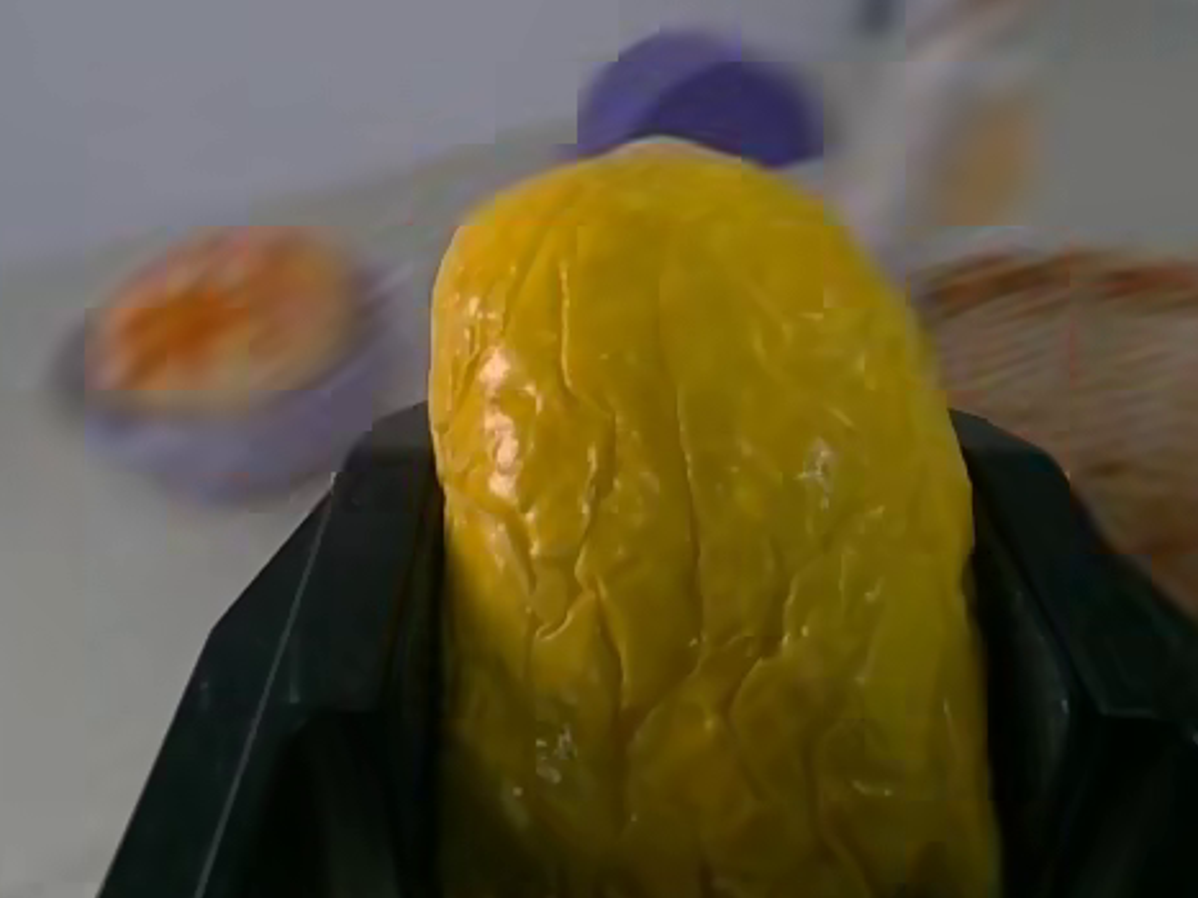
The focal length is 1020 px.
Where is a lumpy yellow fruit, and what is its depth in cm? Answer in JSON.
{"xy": [717, 753], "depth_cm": 6.1}
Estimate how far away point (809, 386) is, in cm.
6.8
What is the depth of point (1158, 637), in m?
0.061
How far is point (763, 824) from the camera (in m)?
0.060
